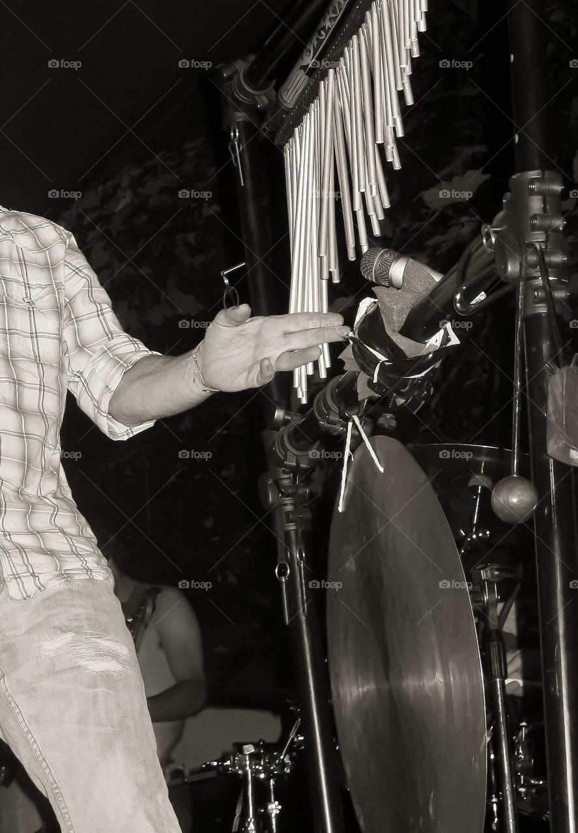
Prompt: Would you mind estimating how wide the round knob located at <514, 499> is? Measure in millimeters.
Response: 60mm

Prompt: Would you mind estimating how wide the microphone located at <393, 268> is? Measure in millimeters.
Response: 45mm

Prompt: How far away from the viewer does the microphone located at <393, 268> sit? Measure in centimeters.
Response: 177.7cm

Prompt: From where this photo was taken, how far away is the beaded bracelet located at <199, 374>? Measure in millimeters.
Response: 1778mm

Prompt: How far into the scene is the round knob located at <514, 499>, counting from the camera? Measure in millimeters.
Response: 1753mm

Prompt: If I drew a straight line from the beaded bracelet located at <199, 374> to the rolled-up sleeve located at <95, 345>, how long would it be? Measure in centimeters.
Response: 21.7cm

